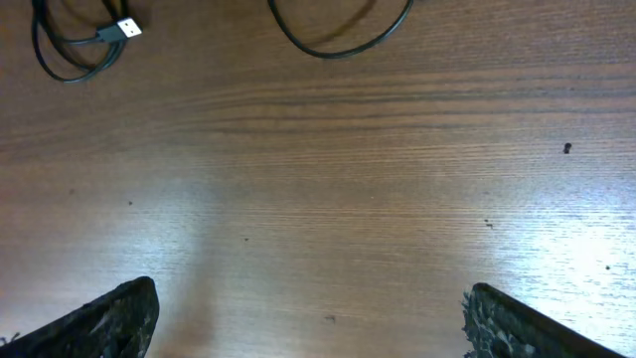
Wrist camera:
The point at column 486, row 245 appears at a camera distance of 10 in.
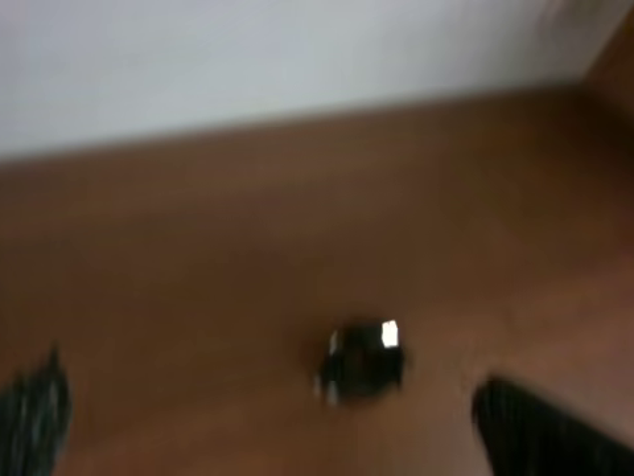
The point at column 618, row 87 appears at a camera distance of 38 in.
